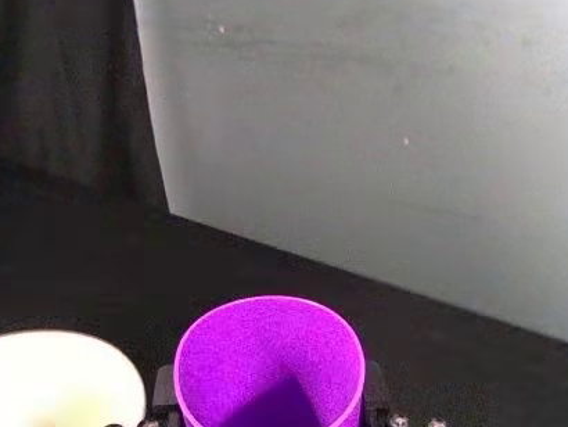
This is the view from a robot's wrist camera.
Of the pair the spot at column 363, row 179 and the spot at column 320, row 284, the one farther out is the spot at column 363, row 179.
The spot at column 204, row 337 has a depth from the camera of 158 mm.
The spot at column 531, row 325 and the spot at column 549, row 82 differ in depth, and the closer of them is the spot at column 549, row 82.
Relative to the camera, the spot at column 15, row 373 sits at a depth of 289 mm.
The depth at the spot at column 142, row 362 is 392 mm.
Between the spot at column 142, row 362 and the spot at column 15, row 373, the distance is 114 mm.
A straight line from the spot at column 320, row 284 to the spot at column 204, row 337 would be 333 mm long.
